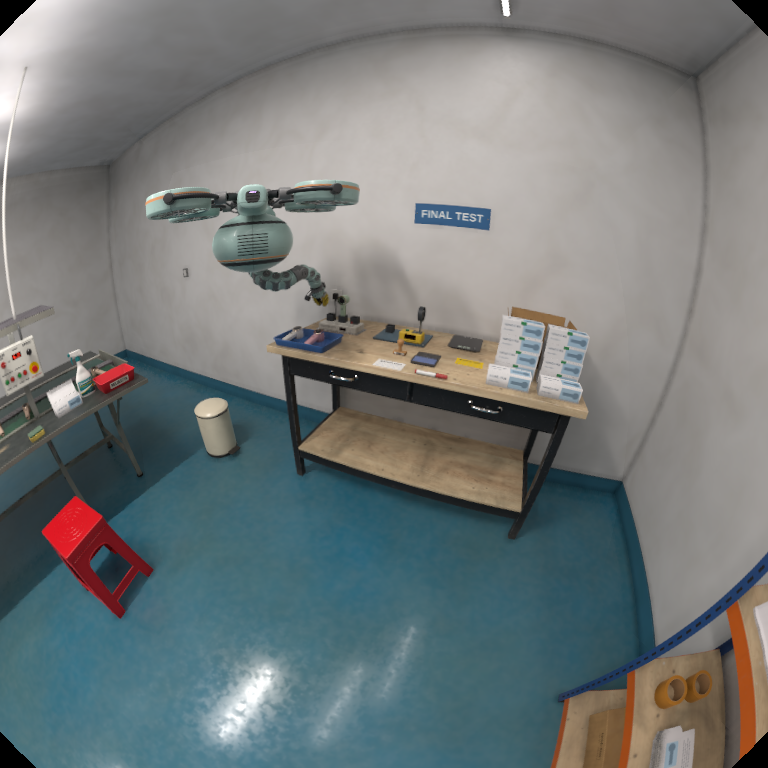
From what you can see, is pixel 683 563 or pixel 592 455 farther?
pixel 592 455

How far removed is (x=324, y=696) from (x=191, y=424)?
2277mm

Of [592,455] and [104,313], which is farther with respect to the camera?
[104,313]

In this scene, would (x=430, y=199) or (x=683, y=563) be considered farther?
(x=430, y=199)

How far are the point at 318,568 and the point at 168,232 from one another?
124.73 inches

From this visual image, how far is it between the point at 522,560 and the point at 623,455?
3.347 ft

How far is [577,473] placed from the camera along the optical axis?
1.806m

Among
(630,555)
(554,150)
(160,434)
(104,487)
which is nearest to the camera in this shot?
(554,150)

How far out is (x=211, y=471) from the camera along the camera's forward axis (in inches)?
73.22

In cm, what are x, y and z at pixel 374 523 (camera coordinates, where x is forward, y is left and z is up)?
(162.1, 5.3, -77.7)

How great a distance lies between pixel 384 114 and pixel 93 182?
4.105 meters

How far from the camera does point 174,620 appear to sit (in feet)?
2.990

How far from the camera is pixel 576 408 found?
1051 mm

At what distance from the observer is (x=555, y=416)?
114.9 centimetres

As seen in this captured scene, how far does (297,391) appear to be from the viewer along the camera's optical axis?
8.007ft

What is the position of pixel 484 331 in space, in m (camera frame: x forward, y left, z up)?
(1.708, -0.575, 0.301)

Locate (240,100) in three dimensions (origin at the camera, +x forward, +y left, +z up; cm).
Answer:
(152.8, 111.8, 220.8)

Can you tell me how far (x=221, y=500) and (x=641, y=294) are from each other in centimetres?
272.2

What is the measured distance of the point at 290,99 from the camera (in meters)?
1.442

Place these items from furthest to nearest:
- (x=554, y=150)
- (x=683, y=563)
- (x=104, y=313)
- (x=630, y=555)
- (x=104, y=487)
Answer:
(x=104, y=313) > (x=104, y=487) > (x=630, y=555) > (x=554, y=150) > (x=683, y=563)

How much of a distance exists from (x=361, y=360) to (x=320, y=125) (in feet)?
5.193

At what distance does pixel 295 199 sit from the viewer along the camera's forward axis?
926 mm

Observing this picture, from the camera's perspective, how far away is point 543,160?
1180 mm
